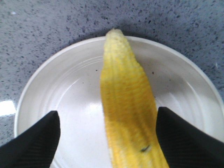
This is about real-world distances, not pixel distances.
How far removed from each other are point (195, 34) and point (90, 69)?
10.5 cm

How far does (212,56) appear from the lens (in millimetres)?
169

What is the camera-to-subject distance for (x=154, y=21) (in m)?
0.166

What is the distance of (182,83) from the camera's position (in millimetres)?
160

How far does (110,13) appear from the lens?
16.7cm

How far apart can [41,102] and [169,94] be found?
4.97 inches

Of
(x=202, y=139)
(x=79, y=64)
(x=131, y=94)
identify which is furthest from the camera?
(x=79, y=64)

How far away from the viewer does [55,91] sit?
174 mm

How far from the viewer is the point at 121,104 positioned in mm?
130

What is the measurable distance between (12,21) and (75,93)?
0.326ft

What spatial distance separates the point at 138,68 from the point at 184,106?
0.238 feet

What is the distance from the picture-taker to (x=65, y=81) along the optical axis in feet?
0.560

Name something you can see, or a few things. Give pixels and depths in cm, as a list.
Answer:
- white plate [63,87]: 17.5 cm

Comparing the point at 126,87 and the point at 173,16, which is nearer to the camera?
the point at 126,87

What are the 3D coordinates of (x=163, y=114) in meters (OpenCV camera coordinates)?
(0.034, 0.023, 0.107)

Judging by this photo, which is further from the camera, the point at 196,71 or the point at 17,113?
the point at 17,113

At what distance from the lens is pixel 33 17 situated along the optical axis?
0.581 feet

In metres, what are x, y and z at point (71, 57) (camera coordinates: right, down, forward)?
(-0.034, -0.018, 0.160)
